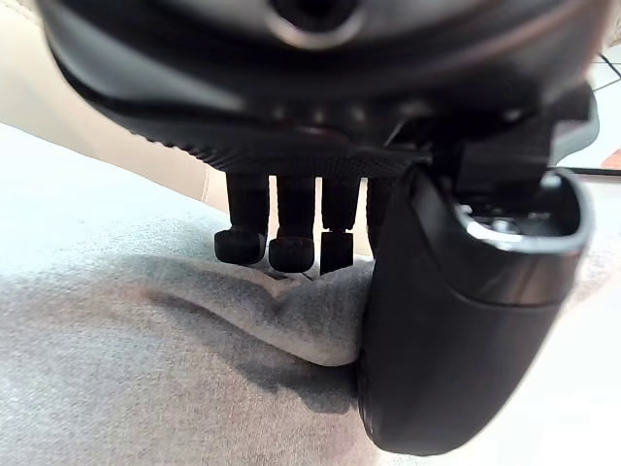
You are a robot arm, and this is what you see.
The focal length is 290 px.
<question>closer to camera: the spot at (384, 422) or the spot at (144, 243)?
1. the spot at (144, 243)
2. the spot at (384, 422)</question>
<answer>2.</answer>
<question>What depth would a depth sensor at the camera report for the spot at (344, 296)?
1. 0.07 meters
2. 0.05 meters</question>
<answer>1.</answer>
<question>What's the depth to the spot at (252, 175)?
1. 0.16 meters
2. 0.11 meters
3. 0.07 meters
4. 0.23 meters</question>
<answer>2.</answer>
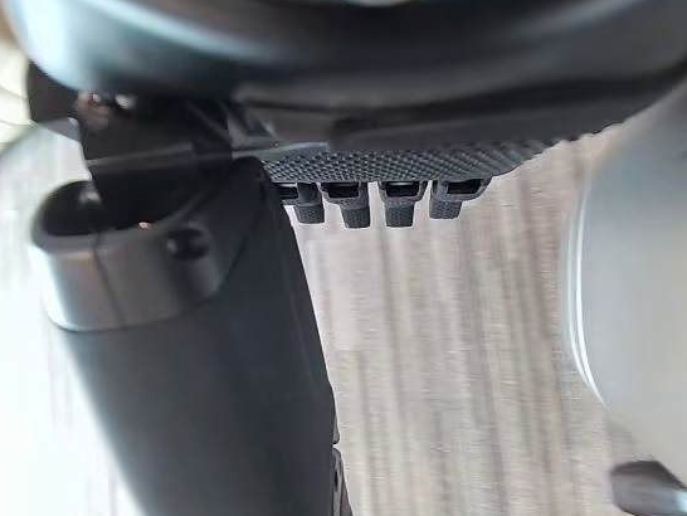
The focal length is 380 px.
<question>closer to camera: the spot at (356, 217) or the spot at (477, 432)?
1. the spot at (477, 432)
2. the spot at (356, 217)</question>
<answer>2.</answer>
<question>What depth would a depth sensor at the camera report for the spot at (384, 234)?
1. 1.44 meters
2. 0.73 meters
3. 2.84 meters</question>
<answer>2.</answer>
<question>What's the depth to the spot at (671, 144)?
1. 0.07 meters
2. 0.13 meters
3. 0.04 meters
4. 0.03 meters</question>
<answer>2.</answer>
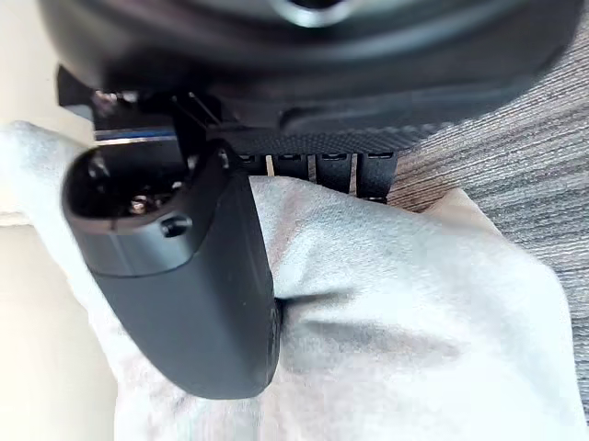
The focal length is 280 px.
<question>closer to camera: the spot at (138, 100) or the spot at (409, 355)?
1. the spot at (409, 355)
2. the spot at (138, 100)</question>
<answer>2.</answer>
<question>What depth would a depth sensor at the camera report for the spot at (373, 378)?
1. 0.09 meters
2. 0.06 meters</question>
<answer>1.</answer>
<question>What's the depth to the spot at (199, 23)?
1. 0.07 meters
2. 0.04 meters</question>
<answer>2.</answer>
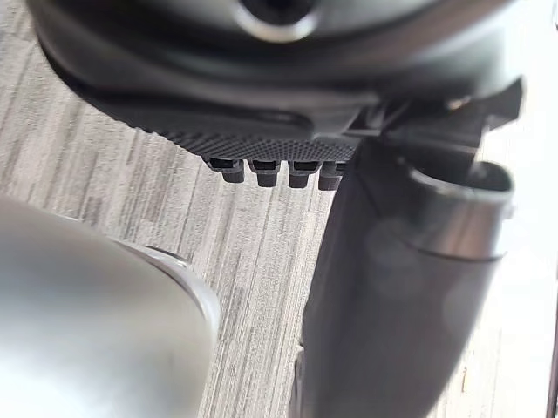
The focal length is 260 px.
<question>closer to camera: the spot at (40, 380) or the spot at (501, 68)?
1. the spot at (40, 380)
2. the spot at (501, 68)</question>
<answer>2.</answer>
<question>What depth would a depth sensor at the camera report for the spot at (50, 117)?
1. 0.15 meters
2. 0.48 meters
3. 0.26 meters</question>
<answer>2.</answer>
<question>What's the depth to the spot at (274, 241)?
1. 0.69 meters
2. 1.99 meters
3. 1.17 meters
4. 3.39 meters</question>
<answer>1.</answer>
